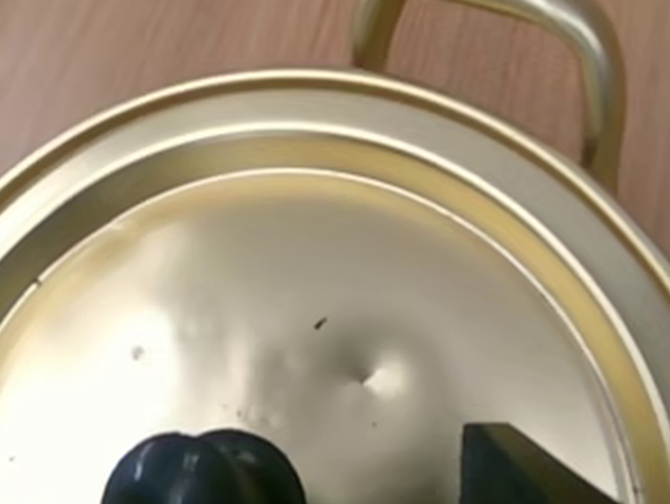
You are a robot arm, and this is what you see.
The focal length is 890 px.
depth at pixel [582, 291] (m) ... 0.15
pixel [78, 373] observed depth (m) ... 0.17
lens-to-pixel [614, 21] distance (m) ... 0.24
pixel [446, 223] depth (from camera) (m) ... 0.16
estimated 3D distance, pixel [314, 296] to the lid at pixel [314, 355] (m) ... 0.01
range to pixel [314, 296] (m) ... 0.16
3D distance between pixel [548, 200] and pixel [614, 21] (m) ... 0.11
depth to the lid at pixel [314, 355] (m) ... 0.16
